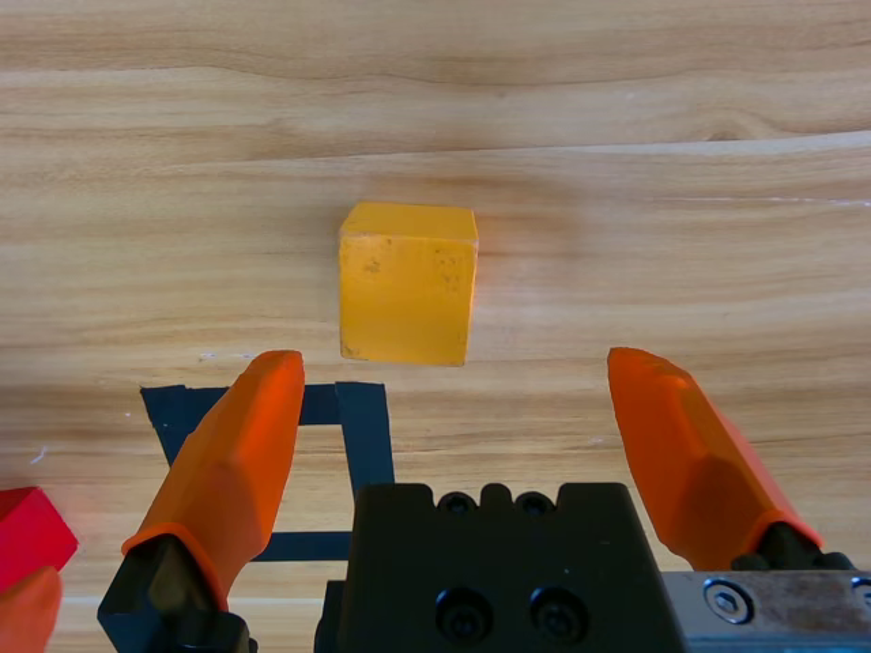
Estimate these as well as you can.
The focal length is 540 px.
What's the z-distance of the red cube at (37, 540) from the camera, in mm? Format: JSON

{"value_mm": 241}

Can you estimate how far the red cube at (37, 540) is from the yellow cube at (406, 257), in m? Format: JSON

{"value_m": 0.228}

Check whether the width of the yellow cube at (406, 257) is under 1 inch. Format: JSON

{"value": false}

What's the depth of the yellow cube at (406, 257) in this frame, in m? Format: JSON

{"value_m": 0.149}

